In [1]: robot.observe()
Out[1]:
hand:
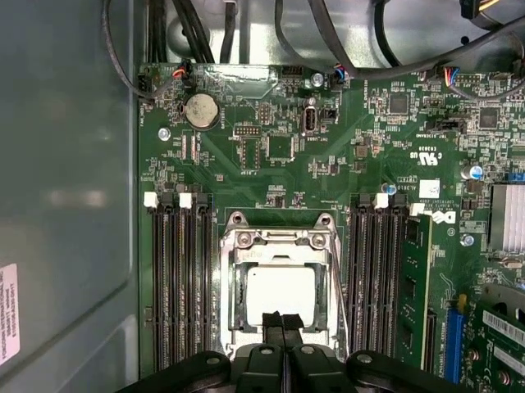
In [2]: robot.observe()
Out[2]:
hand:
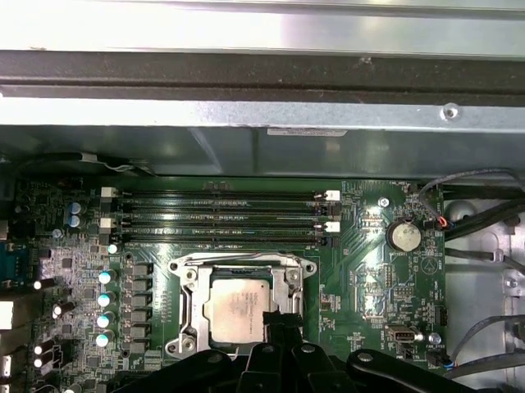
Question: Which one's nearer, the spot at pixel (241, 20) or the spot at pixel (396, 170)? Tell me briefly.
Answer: I'd say the spot at pixel (396, 170).

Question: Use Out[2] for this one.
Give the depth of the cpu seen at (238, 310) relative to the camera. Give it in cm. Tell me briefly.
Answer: 21.8 cm from the camera.

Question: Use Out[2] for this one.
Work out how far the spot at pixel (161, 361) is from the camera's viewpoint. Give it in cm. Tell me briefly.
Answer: Depth: 22.3 cm.

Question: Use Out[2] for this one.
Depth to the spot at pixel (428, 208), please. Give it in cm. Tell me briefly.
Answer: Roughly 21.6 cm from the viewpoint.

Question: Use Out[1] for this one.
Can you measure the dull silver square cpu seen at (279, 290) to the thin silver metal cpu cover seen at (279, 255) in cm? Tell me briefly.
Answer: They're about 2.2 cm apart.

